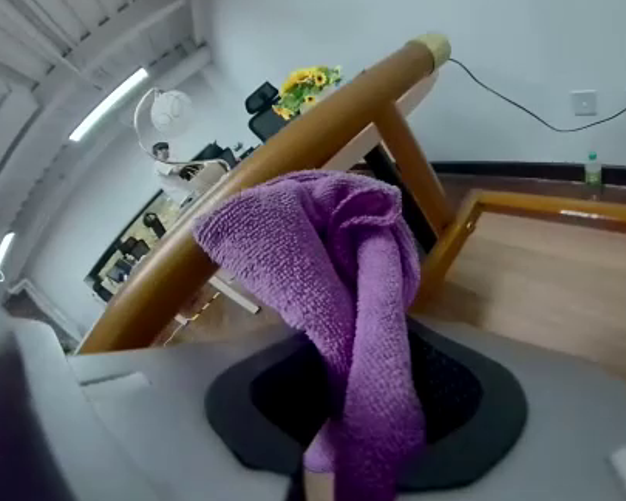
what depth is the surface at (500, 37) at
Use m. 0.375 m
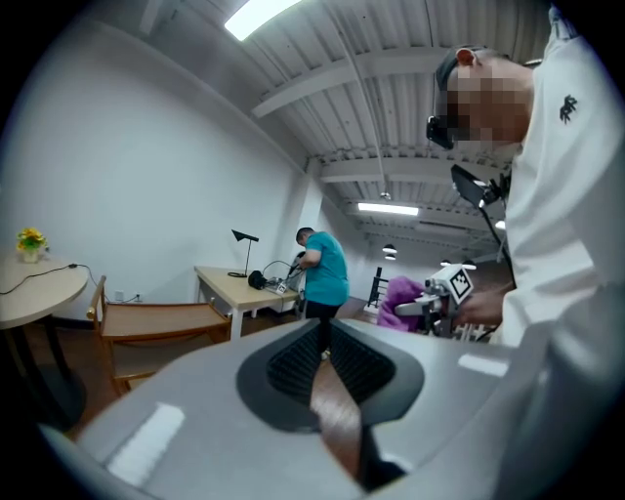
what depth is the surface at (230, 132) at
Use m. 1.303 m
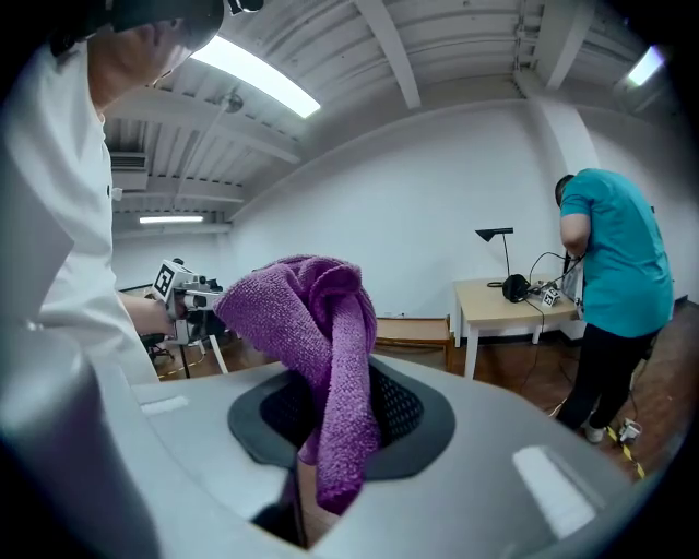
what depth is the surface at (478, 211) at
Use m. 1.251 m
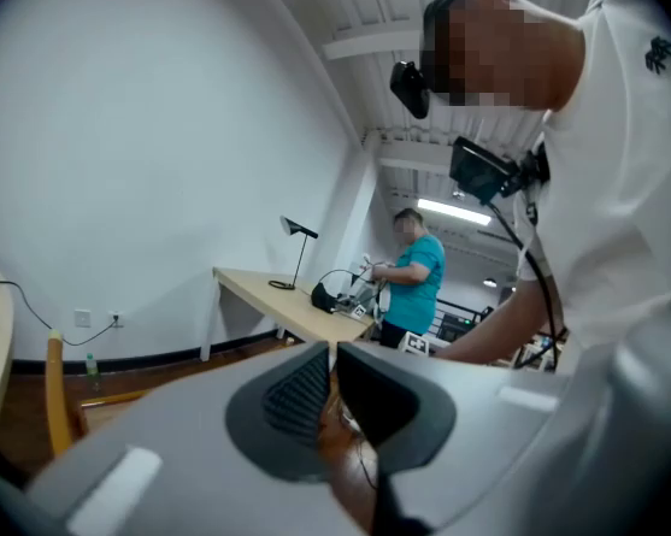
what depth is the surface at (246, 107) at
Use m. 0.791 m
